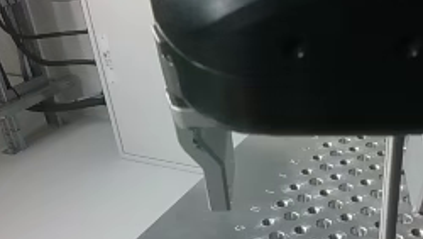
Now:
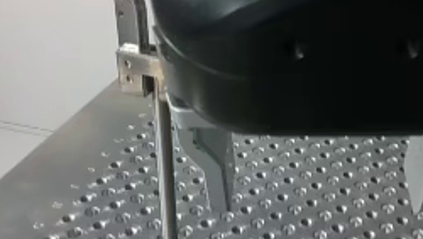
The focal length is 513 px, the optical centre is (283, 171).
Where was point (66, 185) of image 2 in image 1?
[261, 190]
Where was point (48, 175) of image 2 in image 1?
[241, 180]
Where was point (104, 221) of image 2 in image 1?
[305, 226]
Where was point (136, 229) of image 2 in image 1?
[341, 236]
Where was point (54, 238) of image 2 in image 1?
out of view
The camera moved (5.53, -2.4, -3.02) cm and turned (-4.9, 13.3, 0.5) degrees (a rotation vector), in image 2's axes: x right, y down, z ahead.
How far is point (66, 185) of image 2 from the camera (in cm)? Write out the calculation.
In image 1: (261, 190)
Lens distortion: small
Without the rotation = (261, 190) rotated by (4.9, -13.3, -0.5) degrees = (138, 147)
Disparity in x = 138 - 66 = 72 px
Pixels from centre = 138 - 283 = -145 px
Depth = (focal length × move right - pixels from centre × move ahead) / disparity = (513 × 5.53 - (-145) × (-3.02)) / 72 = (2836.89 - 437.9) / 72 = 2398.99 / 72 = 33.3 cm
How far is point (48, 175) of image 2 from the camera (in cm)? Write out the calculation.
In image 1: (241, 180)
Lens distortion: small
Without the rotation = (241, 180) rotated by (4.9, -13.3, -0.5) degrees = (116, 136)
Disparity in x = 116 - 48 = 68 px
Pixels from centre = 116 - 283 = -167 px
Depth = (focal length × move right - pixels from centre × move ahead) / disparity = (513 × 5.53 - (-167) × (-3.02)) / 68 = (2836.89 - 504.34) / 68 = 2332.55 / 68 = 34.3 cm
